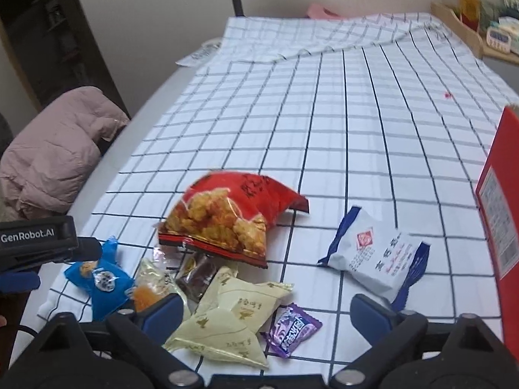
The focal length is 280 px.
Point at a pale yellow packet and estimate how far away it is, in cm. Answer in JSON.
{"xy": [213, 334], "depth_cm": 17.1}
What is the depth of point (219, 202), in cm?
19.9
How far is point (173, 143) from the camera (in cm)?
38.2
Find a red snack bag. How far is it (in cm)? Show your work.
Position in the image: (224, 214)
Edge pixels: (225, 257), (244, 173)
Span in pixels = √((244 − 225)² + (257 − 173)²) = 86 px
Physical span ≈ 6.6 cm
Distance = focal length × physical span ÷ span in pixels = 280 × 6.6 ÷ 86 = 21.5 cm
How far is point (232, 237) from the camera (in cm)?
19.6
